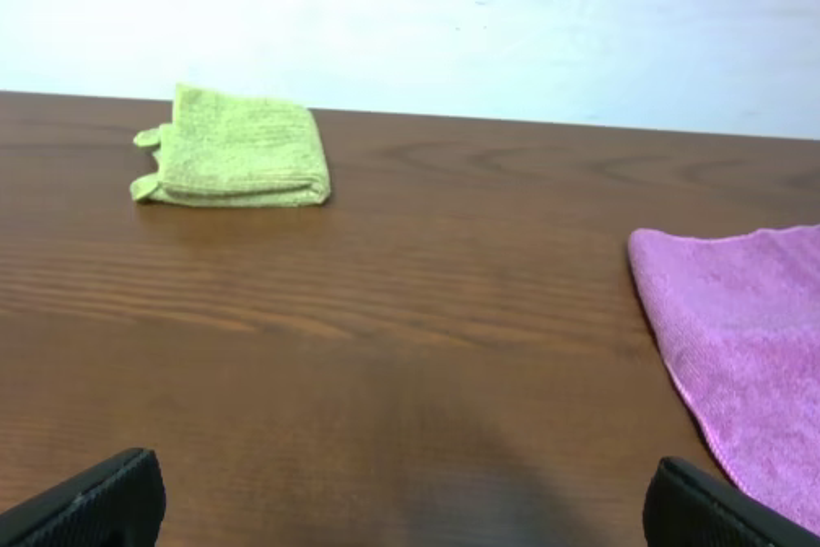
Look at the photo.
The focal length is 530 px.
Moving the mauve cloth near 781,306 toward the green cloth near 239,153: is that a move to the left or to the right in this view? Left
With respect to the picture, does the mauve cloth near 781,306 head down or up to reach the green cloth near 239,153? Up
